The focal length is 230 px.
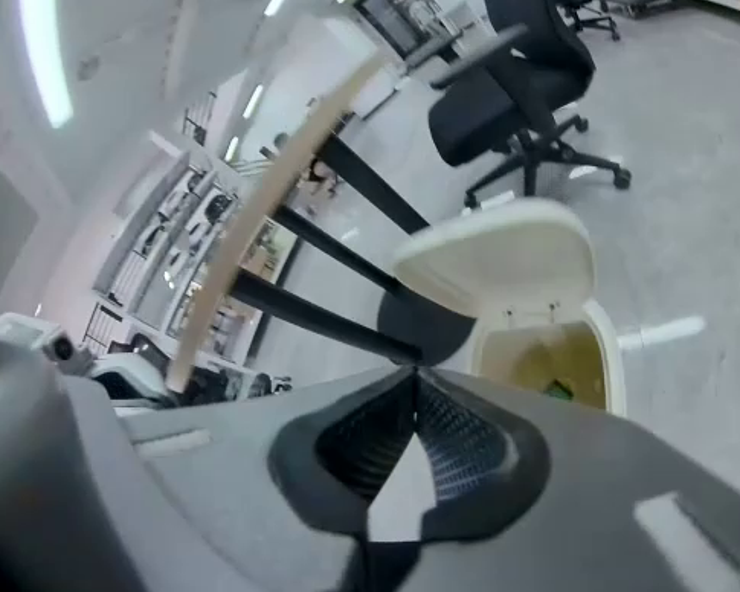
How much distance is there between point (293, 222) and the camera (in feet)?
2.623

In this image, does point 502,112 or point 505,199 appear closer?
point 502,112

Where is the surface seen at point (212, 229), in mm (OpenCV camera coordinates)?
(-1687, -637, 2228)

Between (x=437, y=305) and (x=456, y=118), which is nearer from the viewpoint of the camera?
(x=456, y=118)

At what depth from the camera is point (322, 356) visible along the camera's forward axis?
56.21 inches

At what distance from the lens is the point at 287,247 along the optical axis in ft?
9.095

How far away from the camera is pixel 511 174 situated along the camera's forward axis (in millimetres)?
806

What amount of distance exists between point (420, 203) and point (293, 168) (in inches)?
48.47

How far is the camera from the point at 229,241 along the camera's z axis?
202 mm

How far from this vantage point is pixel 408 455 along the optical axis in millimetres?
735

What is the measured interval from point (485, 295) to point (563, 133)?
0.936m

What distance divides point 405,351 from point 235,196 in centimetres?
259.1

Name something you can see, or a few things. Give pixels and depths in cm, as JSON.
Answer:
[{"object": "bin", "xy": [612, 348], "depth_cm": 17.4}]

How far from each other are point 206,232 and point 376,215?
1.833 meters

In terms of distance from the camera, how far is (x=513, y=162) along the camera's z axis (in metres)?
0.654

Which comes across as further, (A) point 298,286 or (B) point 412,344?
(A) point 298,286

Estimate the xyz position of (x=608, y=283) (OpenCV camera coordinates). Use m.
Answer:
(0.630, -0.009, 0.421)

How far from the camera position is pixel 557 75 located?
272 millimetres
